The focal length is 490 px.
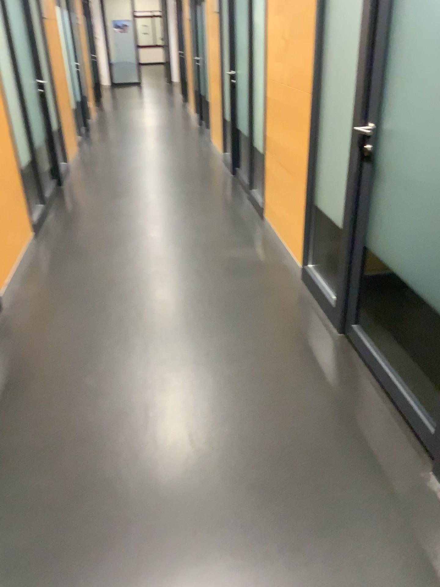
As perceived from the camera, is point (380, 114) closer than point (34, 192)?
Yes

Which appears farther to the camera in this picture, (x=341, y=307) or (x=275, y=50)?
(x=275, y=50)

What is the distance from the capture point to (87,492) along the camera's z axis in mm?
1671

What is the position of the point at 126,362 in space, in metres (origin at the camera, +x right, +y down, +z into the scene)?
(-0.45, 0.36, 2.35)

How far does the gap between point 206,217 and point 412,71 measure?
8.48ft

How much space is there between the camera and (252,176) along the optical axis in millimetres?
4164

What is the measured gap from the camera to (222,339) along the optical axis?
251 centimetres

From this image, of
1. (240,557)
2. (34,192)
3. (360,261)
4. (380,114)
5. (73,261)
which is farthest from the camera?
(34,192)

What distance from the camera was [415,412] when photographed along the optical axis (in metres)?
1.86

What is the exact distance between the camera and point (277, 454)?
5.90 ft

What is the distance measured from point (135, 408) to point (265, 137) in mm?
1944

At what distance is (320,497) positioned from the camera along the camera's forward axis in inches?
63.9

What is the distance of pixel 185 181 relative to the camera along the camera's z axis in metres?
4.97

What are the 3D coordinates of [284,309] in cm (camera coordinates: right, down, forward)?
(37, 13, 275)

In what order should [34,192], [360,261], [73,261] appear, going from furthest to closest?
[34,192], [73,261], [360,261]

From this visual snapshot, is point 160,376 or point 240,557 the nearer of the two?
point 240,557

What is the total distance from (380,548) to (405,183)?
3.96 ft

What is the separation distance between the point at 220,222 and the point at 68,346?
189cm

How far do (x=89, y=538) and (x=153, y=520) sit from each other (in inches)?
8.0

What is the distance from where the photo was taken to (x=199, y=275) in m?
3.16

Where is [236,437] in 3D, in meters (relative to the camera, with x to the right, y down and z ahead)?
(0.07, 0.58, 1.88)

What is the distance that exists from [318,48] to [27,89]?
3.23 meters

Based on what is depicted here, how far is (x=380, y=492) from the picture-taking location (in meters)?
1.64
